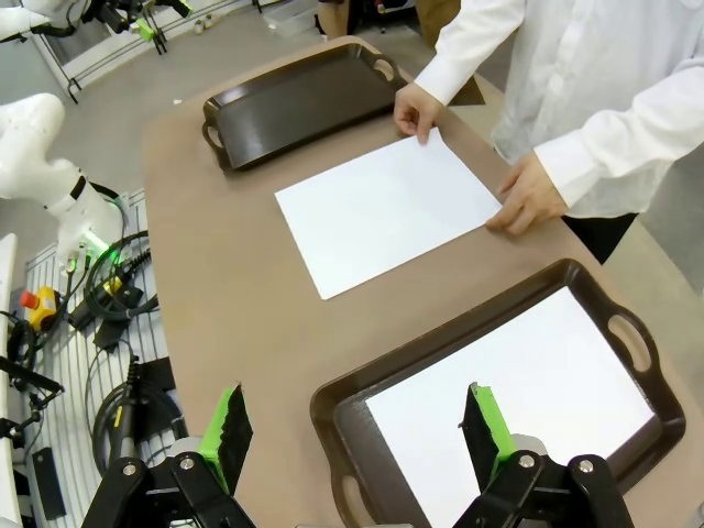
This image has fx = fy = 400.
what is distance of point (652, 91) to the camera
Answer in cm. ~36.1 centimeters
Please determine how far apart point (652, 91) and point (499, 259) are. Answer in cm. ~31.8 centimeters
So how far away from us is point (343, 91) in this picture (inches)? ~29.9 inches
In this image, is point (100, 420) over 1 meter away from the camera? no
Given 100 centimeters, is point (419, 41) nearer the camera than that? no
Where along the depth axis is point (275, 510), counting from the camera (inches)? ~15.5 inches
